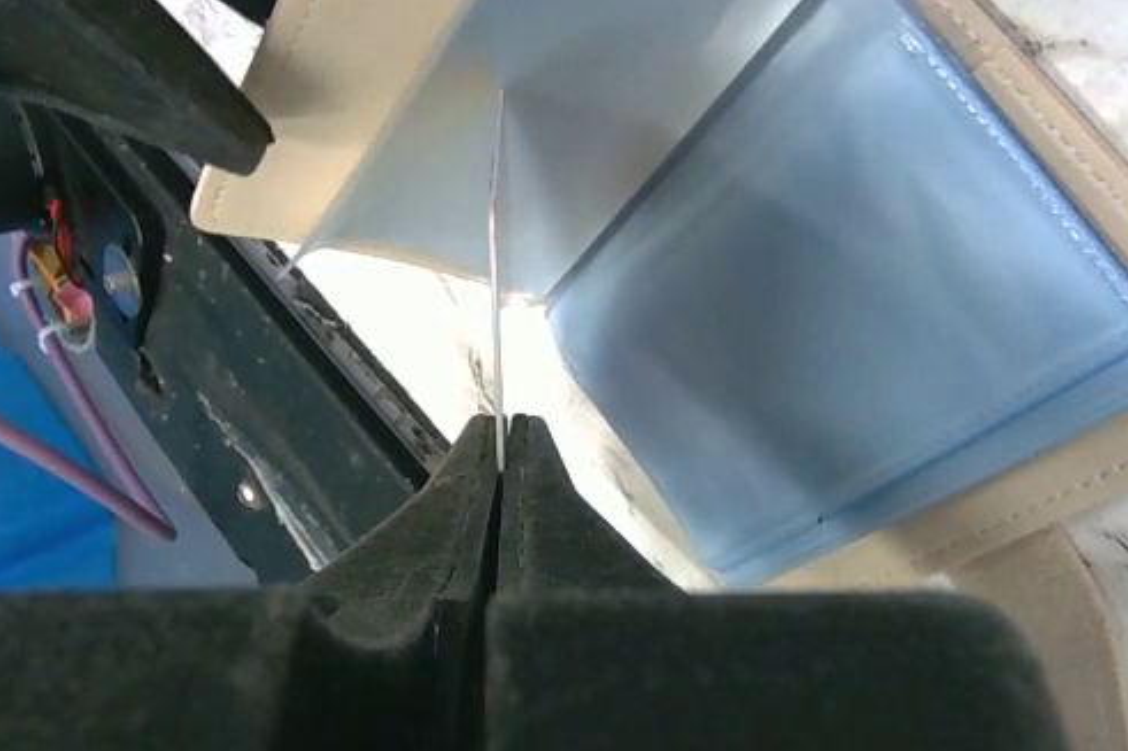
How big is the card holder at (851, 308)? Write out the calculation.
Actual size ~ 7.1 cm
Opposite edges: (691, 135), (972, 484)
Size in the image = sqrt((972 - 691)**2 + (484 - 135)**2) = 448 px
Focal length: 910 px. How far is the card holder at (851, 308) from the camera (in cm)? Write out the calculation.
Distance = focal length * actual size / size in the image = 910 * 7.1 / 448 = 14.4 cm
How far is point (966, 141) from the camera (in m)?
0.123
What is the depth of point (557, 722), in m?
0.031
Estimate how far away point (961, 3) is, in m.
0.125
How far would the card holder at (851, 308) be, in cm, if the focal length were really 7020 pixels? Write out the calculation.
Distance = focal length * actual size / size in the image = 7020 * 7.1 / 448 = 111.3 cm
